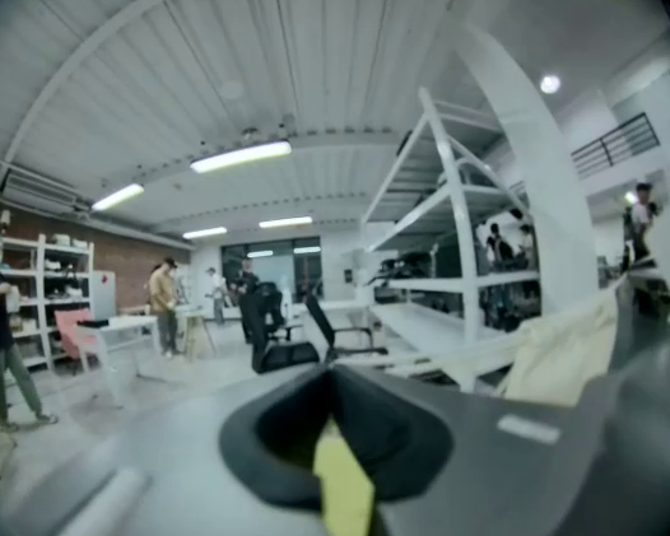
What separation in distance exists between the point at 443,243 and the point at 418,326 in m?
0.787

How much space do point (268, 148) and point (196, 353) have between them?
3279 millimetres

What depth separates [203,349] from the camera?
2812 mm

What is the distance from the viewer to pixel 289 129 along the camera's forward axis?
6.444 ft

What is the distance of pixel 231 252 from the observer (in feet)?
14.028

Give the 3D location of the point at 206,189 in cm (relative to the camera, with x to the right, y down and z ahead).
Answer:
(-232.6, -146.2, 295.2)

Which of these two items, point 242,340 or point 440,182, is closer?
point 440,182

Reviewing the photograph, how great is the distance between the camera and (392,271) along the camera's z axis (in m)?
1.716

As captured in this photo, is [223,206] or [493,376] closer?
[493,376]

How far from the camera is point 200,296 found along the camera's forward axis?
158.01 inches

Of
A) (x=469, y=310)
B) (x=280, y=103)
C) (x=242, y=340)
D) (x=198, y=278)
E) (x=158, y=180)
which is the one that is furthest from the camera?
(x=198, y=278)

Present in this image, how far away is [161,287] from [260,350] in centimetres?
231.3

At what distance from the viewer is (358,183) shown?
359.0 centimetres

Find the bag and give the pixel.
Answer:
[561, 353]

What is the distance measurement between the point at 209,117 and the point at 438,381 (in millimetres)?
3268

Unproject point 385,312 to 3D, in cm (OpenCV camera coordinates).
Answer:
(60.2, 53.1, 221.6)

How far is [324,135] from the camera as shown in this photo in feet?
6.879

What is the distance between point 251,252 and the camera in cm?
444.1
